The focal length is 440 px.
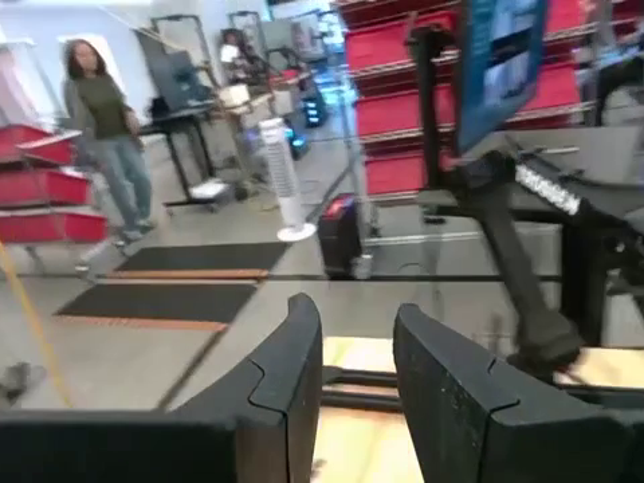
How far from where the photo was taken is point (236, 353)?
88.08 inches

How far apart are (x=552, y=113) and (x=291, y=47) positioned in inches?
160.49

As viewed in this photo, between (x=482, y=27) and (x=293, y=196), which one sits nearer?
(x=482, y=27)

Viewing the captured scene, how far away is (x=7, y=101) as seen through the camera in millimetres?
3033

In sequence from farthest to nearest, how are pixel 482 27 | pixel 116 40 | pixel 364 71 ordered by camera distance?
pixel 116 40
pixel 364 71
pixel 482 27

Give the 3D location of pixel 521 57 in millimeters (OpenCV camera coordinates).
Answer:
(542, -502, 1174)

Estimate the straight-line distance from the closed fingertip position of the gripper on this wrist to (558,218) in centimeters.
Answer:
46.4

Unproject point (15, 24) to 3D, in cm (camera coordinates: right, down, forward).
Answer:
(-273.0, -193.0, 386.8)

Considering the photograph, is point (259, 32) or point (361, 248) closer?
point (361, 248)

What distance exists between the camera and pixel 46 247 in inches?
147.20

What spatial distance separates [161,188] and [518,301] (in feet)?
15.08

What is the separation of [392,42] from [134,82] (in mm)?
3367

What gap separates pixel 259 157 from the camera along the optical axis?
4.91 metres

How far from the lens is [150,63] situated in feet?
11.91

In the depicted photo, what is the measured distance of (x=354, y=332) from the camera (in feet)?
7.27

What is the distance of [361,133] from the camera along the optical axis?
7.944 feet

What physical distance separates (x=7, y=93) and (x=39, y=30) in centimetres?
145.6

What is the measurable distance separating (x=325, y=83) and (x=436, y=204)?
4.86 metres

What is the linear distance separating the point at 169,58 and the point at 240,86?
1096mm

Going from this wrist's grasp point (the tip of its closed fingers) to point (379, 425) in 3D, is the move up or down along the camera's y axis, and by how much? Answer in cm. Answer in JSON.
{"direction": "down", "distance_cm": 27.6}

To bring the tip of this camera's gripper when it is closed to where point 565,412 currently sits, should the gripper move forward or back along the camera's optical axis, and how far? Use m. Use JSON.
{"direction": "back", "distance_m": 0.054}

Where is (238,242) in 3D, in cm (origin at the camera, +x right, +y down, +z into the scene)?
(-66.2, 0.6, 344.5)

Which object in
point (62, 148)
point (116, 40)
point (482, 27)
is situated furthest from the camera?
point (116, 40)

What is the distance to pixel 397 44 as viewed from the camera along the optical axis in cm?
217.5

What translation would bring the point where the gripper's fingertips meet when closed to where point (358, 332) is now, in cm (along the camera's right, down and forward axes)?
(17.7, 44.1, 210.0)

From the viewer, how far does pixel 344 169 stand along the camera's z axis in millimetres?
4496

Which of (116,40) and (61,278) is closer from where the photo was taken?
(61,278)
